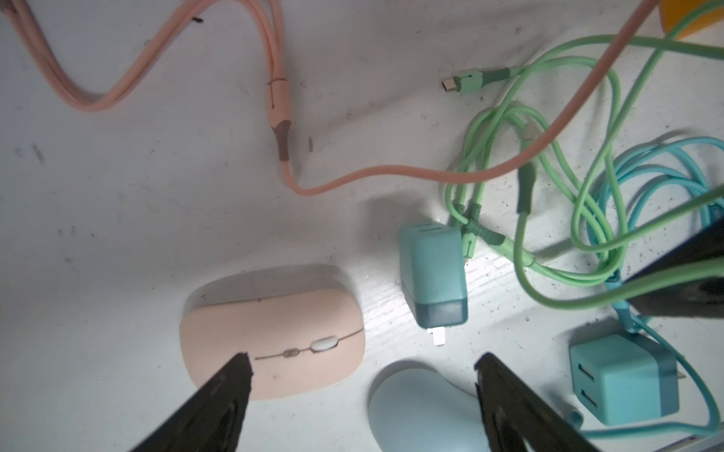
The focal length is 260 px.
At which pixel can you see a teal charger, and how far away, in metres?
(433, 274), 0.125 metres

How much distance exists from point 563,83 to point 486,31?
0.057 meters

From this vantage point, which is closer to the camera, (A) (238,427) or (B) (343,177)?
(A) (238,427)

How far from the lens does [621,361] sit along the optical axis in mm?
158

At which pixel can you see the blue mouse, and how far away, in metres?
(421, 409), 0.156 metres

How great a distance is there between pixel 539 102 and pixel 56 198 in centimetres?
29.6

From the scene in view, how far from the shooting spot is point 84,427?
172 millimetres

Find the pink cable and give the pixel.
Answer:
(353, 178)

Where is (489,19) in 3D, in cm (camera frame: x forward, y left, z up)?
(14.8, -7.5, 11.4)

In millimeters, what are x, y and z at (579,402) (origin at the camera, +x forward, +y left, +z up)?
(186, -155, -118)

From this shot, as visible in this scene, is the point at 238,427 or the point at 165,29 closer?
the point at 238,427

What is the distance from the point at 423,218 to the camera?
0.163m

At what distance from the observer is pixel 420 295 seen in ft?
0.417

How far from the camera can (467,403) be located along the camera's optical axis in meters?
0.165

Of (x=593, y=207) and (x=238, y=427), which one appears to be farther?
(x=593, y=207)

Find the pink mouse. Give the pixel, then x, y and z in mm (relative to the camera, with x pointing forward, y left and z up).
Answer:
(274, 313), at (144, 49, -46)

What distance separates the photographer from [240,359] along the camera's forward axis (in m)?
0.091

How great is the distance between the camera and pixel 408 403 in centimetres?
15.9

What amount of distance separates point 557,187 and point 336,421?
0.677ft

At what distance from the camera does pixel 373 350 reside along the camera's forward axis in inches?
6.83

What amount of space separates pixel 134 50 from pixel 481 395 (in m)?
0.234
